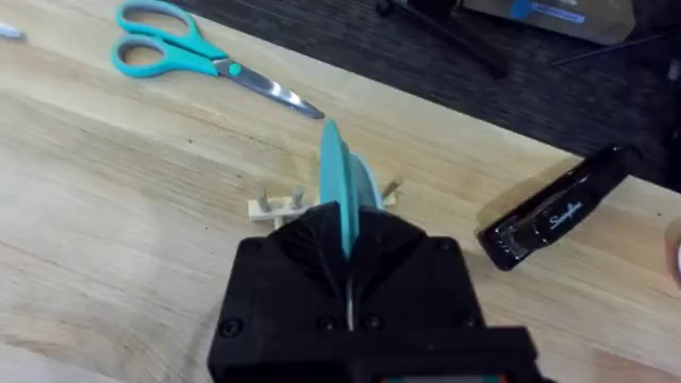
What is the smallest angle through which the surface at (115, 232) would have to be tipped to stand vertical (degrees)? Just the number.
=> 90
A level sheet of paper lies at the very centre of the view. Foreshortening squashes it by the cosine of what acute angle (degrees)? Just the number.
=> 16
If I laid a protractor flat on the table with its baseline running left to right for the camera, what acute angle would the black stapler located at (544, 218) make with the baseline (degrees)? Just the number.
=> 38
